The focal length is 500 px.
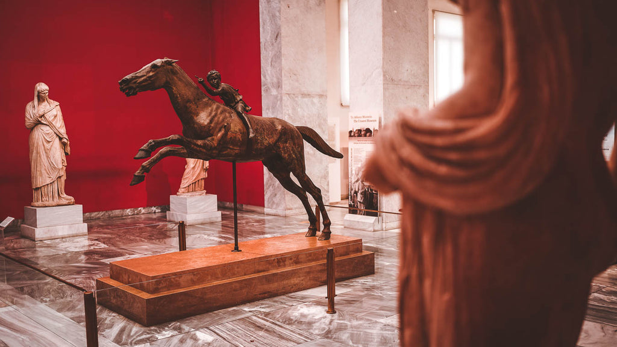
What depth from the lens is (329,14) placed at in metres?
15.3

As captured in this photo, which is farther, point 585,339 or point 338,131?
point 338,131

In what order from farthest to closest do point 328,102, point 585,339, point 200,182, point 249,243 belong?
point 328,102 → point 200,182 → point 249,243 → point 585,339

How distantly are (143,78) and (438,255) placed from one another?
438 centimetres

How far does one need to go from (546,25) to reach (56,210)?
1015 cm

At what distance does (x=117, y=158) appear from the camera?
41.9 feet

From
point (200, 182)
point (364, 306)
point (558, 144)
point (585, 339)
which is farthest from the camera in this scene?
point (200, 182)

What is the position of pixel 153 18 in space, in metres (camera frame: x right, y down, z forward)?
(-4.18, -4.16, 13.38)

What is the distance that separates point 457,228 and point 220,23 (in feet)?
46.2

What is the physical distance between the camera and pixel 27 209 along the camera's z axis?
9805 millimetres

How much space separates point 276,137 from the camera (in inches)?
230

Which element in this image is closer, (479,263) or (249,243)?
(479,263)

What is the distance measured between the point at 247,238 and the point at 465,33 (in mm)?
7922

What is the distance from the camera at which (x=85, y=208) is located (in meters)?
12.2

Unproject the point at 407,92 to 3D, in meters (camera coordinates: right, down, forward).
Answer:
(1.90, -1.55, 9.52)

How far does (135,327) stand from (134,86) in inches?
91.3

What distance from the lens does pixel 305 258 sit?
5.66 meters

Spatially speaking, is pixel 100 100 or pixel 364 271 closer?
pixel 364 271

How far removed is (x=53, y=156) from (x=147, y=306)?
22.0ft

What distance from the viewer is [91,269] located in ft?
22.3

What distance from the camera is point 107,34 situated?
1252 centimetres

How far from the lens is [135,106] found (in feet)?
42.9

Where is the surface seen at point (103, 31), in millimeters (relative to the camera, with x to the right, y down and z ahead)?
(-5128, -3557, 12461)
